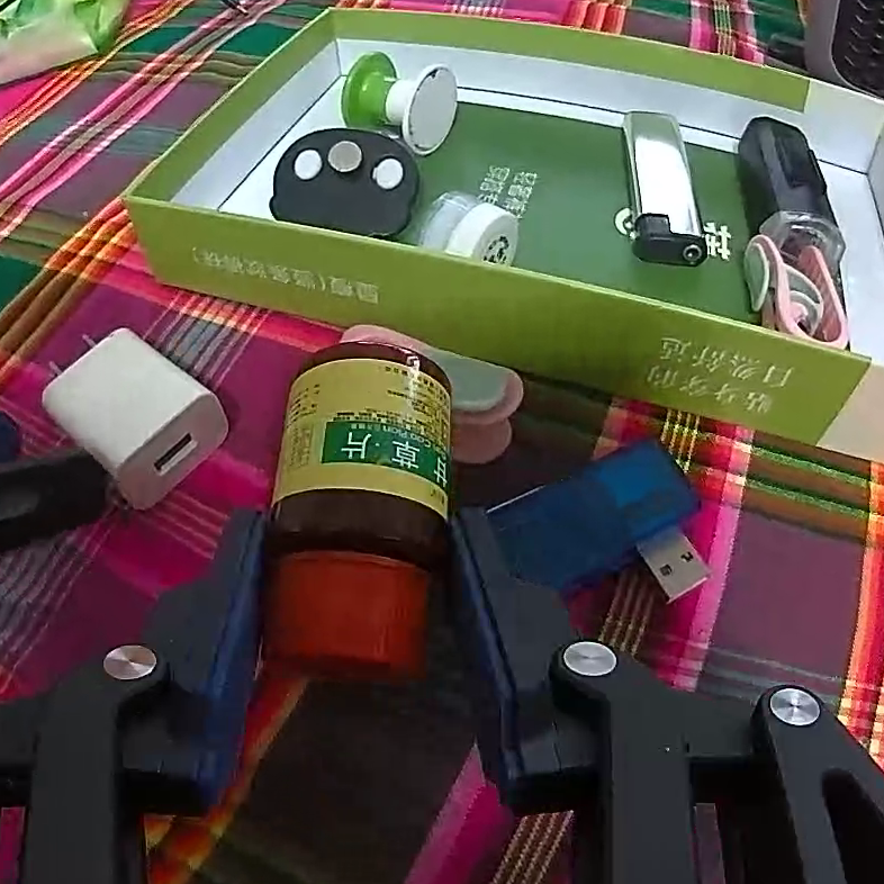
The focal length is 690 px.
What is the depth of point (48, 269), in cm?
23.2
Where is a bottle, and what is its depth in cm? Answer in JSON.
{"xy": [357, 526], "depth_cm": 10.3}
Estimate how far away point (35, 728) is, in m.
0.07
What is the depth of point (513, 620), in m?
0.09
